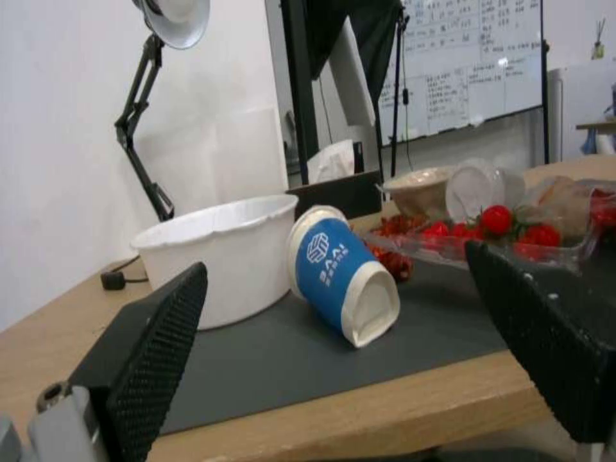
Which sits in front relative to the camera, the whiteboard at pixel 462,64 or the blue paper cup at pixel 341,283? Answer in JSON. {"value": "blue paper cup"}
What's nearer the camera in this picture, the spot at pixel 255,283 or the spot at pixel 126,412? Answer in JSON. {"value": "spot at pixel 126,412"}
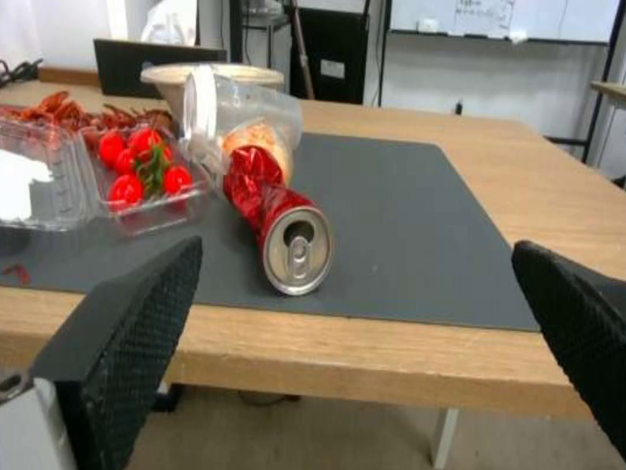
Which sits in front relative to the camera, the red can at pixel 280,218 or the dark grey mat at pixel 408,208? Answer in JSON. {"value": "red can"}
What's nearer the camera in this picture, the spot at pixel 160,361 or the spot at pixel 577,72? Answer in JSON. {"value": "spot at pixel 160,361"}
